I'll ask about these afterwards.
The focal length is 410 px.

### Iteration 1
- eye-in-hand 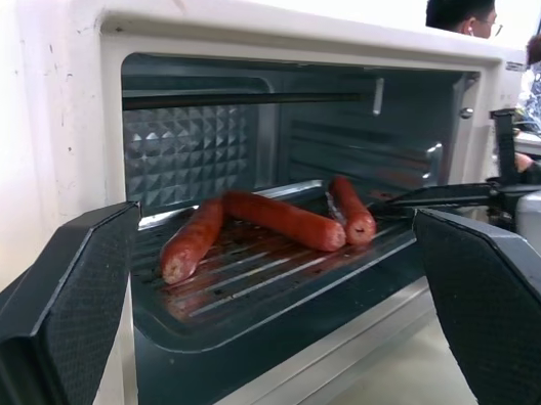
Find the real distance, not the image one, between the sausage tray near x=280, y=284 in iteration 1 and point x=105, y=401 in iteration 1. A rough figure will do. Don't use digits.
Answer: Twelve centimetres

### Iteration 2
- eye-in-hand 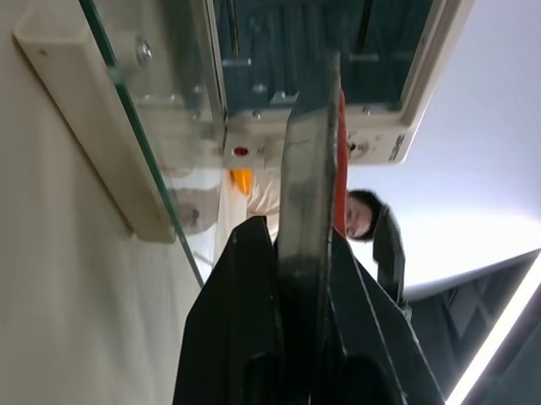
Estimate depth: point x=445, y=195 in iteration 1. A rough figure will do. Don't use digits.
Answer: Twenty-eight centimetres
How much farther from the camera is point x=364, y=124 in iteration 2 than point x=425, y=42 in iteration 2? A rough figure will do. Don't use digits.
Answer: Five centimetres
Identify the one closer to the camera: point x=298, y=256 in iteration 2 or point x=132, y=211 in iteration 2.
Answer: Point x=298, y=256 in iteration 2
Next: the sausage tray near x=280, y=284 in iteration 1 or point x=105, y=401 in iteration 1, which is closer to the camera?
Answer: Point x=105, y=401 in iteration 1
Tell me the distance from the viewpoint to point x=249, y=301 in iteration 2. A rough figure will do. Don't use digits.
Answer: Six centimetres
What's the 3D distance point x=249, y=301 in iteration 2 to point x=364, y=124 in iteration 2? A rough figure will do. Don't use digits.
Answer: Thirty-one centimetres
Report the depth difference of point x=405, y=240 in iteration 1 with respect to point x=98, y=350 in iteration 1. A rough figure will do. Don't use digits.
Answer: Twenty centimetres
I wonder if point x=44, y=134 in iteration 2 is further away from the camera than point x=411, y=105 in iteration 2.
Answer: No
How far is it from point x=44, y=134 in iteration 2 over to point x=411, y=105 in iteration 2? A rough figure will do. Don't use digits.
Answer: Twenty-eight centimetres
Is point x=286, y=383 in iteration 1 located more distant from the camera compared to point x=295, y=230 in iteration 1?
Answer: No
